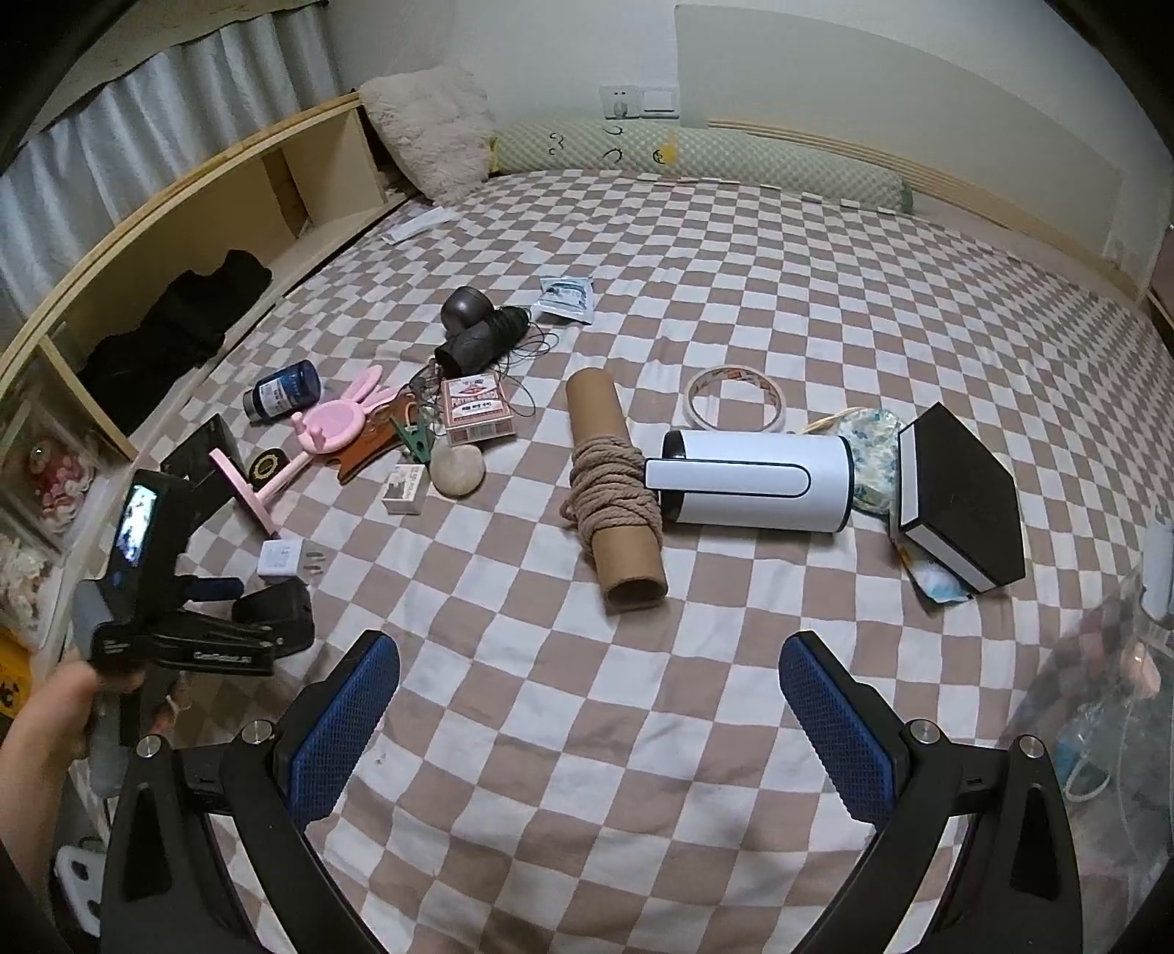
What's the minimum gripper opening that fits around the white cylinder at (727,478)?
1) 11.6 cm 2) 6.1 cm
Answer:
2)
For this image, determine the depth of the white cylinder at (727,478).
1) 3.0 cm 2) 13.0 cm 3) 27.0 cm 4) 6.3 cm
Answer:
3)
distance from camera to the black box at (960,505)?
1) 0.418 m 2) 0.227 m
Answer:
2)
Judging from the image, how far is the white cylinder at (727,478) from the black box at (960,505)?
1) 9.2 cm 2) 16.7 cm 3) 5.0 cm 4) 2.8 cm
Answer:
2)
